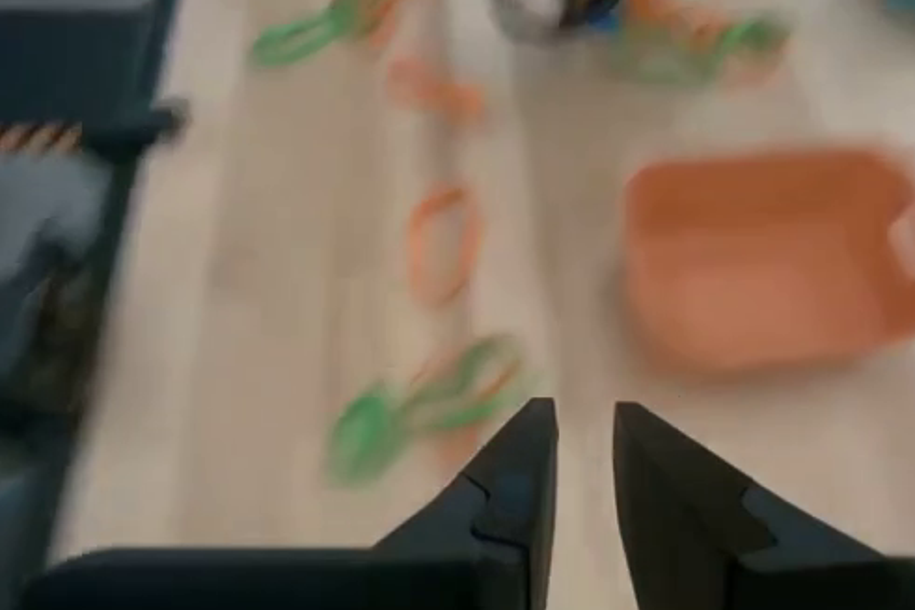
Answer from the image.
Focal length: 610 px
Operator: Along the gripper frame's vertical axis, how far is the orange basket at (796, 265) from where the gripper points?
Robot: 37 mm down
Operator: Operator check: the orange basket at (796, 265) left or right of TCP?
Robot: right
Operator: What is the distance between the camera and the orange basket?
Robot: 343 mm
